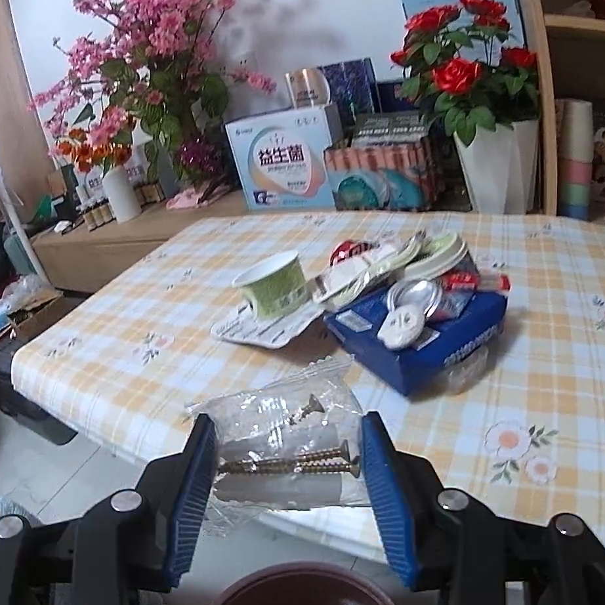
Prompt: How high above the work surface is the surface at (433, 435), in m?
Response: Around 0.000 m.

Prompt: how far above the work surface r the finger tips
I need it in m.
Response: Around 0.169 m.

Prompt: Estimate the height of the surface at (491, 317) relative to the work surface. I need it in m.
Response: Around 0.042 m.

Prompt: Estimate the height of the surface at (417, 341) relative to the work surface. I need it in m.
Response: Around 0.044 m.

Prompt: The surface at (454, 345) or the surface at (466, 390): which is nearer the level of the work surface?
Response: The surface at (466, 390).

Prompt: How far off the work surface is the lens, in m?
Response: Around 0.270 m.

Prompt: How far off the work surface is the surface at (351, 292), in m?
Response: Around 0.048 m.

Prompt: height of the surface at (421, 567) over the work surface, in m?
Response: Around 0.195 m.

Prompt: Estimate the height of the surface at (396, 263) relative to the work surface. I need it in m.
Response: Around 0.077 m.

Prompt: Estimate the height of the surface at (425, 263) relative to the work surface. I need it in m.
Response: Around 0.078 m.

